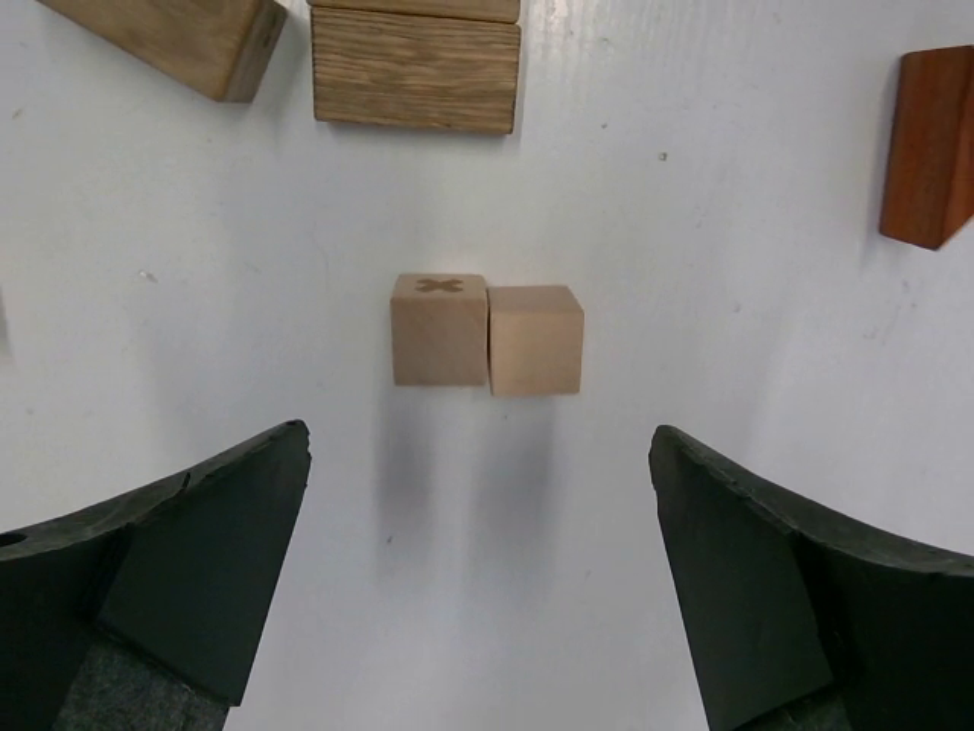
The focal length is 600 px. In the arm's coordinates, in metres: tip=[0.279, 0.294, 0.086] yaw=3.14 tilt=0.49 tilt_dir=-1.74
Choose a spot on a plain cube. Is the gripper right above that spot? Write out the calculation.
Plain cube: pixel (536, 320)
Going straight down, the gripper lands at: (471, 363)
Offset right in the picture ≈ 0.020 m
Offset up in the picture ≈ 0.014 m
Picture right, in the arm's axes = (cos(yaw), sin(yaw)) = (cos(3.14), sin(3.14)) = (-1.000, 0.002)
Picture up, in the arm's axes = (-sin(yaw), cos(yaw)) = (-0.002, -1.000)
Move = offset right × picture right + offset up × picture up = 0.020 × (-1.000, 0.002) + 0.014 × (-0.002, -1.000) = (-0.020, -0.014) m
Target = tip + move = (0.279, 0.294) + (-0.020, -0.014) = (0.259, 0.280) m
Distance to move = √((-0.020)² + (-0.014)²) = 0.024 m
Lined up (within 0.02 m)? 0.024 ≥ 0.02, so no
